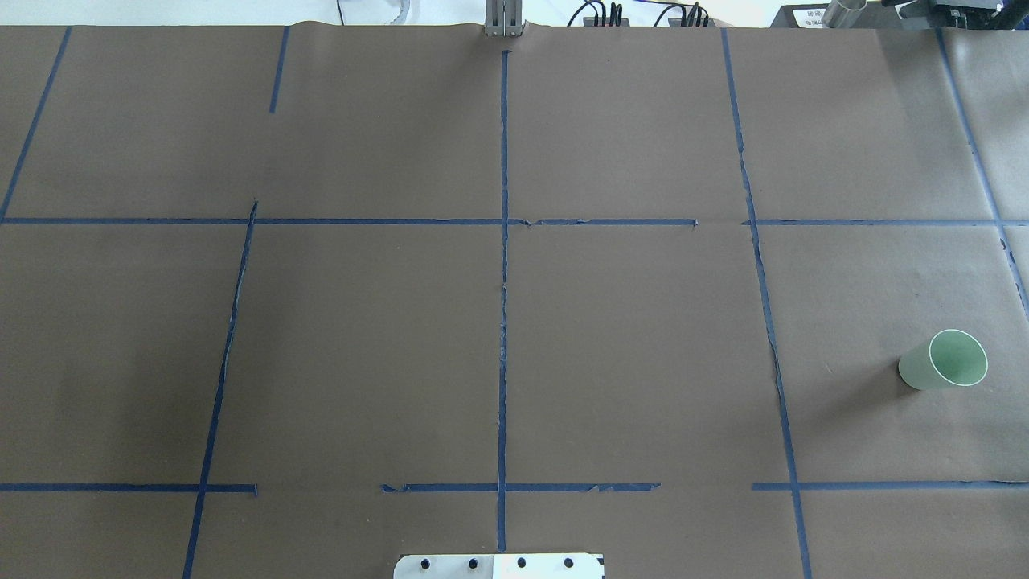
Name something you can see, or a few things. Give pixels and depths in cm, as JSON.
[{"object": "small metal cup", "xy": [839, 14], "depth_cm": 107.4}, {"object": "aluminium frame post", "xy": [502, 18], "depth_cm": 99.0}]
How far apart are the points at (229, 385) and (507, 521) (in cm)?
43.8
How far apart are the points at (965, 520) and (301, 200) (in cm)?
107.1
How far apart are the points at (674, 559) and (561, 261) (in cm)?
44.4
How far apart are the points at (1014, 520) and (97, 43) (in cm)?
165.3
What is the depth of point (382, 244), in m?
0.884
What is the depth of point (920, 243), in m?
0.892
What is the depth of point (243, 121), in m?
0.966
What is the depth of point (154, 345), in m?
0.821
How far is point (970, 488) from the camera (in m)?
0.763
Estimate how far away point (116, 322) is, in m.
0.828
